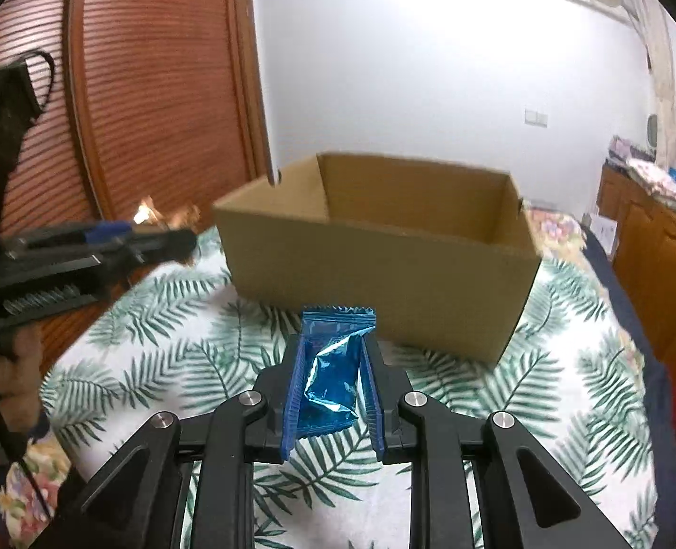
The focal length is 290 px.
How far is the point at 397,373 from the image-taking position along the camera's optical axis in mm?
94

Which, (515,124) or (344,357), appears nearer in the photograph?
(344,357)

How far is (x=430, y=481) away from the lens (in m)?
0.048

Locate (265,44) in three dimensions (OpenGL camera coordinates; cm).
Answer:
(-53.7, 174.0, -165.7)

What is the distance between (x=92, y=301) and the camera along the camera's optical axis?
79 millimetres

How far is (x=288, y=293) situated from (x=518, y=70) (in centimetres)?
200.4

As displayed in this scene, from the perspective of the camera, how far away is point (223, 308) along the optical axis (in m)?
0.332

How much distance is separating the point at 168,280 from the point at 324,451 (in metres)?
0.338

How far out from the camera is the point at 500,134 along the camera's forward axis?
60.79 inches

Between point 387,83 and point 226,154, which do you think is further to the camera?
point 387,83

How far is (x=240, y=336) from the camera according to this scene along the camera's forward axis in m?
0.294

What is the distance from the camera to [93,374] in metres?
0.234

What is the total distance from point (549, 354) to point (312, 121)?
2.137 metres

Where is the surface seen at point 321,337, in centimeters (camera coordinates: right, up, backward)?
(-0.7, -2.5, -11.6)

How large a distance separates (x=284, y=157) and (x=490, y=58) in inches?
68.15

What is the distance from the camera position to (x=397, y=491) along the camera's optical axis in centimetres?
15.9

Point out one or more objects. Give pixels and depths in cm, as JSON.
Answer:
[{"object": "crumpled blue foil snack packet", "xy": [329, 376], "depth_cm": 10.2}, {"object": "box", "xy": [386, 277], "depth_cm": 23.5}]

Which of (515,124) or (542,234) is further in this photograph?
(515,124)
